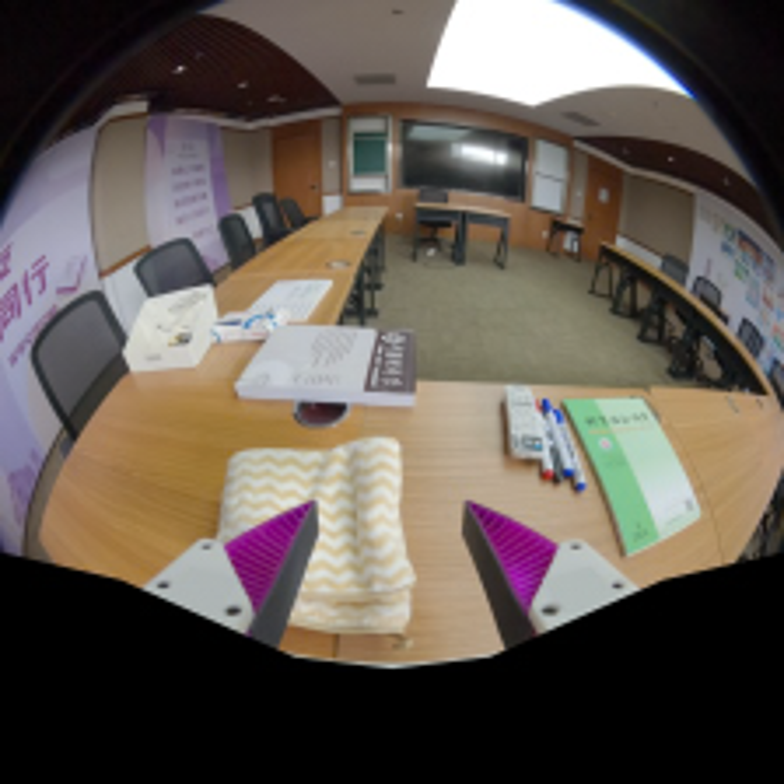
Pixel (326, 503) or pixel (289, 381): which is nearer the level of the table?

pixel (289, 381)

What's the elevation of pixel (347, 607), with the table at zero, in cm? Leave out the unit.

3.1

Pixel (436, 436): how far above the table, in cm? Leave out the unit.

0.0

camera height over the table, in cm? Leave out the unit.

30.4

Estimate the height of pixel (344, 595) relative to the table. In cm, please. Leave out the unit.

3.9

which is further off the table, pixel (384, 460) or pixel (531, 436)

pixel (384, 460)

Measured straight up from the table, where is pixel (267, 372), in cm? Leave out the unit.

2.5

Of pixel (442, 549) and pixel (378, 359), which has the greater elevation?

pixel (378, 359)

